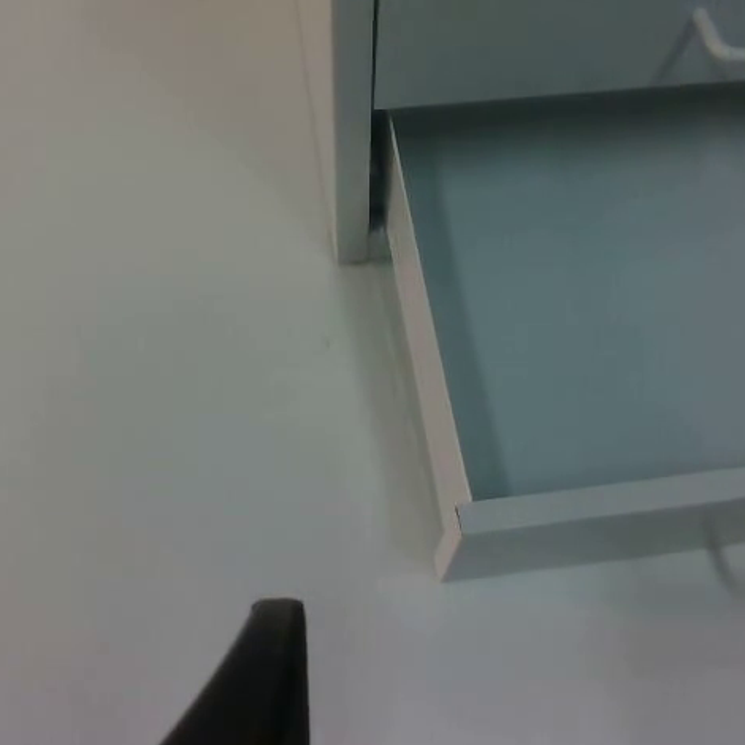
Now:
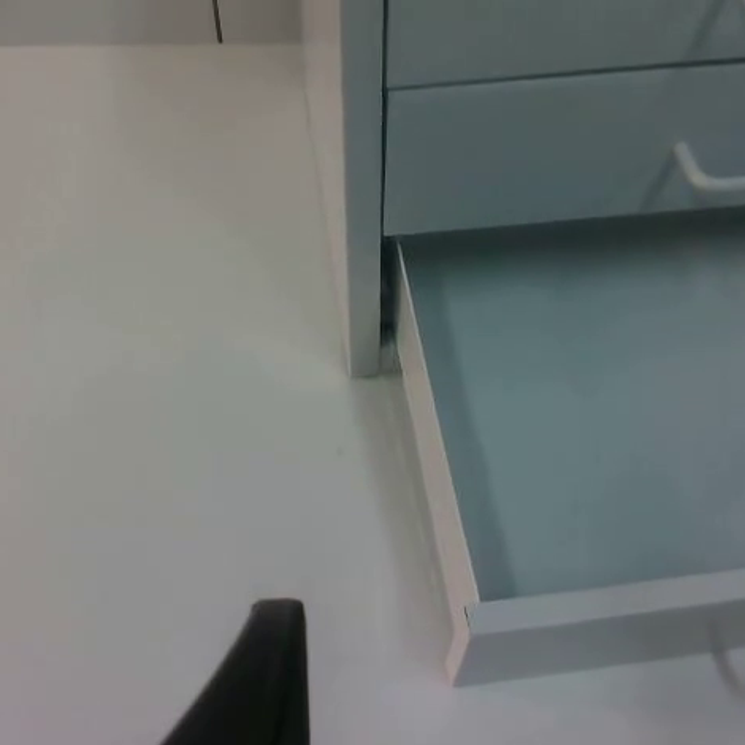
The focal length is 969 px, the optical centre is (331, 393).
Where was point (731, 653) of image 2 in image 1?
[728, 549]
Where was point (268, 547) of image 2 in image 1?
[252, 443]
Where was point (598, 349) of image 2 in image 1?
[600, 235]
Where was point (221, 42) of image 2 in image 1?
out of view
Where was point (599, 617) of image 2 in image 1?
[596, 517]
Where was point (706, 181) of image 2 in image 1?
[726, 51]
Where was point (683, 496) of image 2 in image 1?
[684, 390]
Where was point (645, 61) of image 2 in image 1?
out of view
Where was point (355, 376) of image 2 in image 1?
[342, 262]
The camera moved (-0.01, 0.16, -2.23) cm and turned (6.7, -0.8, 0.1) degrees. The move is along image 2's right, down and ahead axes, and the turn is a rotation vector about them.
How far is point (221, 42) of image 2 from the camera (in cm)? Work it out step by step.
Same point in image 1: out of view, so can't triangulate
Depth: about 67.7 cm
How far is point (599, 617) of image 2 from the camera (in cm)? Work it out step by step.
Same point in image 1: (596, 517)
Lens distortion: small
With the camera's turn undone = (596, 517) rotated by (-6.7, 0.8, -0.1) degrees = (617, 635)
Parallax in x = 617 - 599 = 18 px
Pixels from centre = 617 - 331 = 286 px
Depth = (focal length * move right - pixels from centre * move ahead) / parallax = (969 * (-0.01) - 286 * (-2.23)) / 18 = (-9.69 - (-637.78)) / 18 = 628.09 / 18 = 34.9 cm
